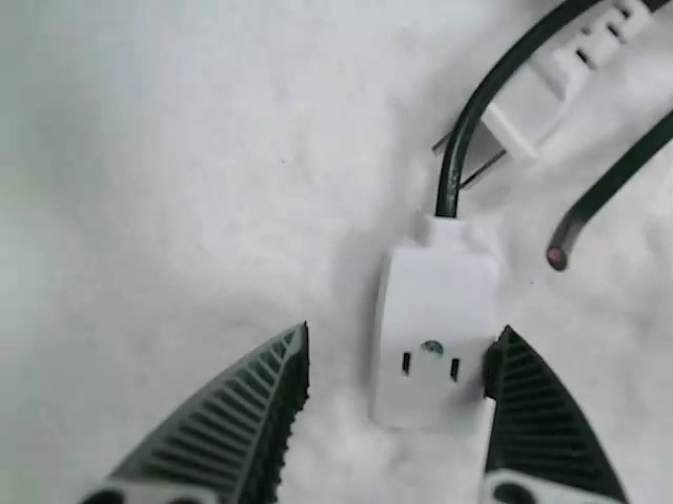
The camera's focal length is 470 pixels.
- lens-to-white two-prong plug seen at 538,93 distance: 11.1 centimetres
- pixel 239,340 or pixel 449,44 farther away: pixel 239,340
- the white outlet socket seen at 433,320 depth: 12.4 centimetres
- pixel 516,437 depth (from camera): 9.4 centimetres
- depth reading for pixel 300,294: 14.8 centimetres
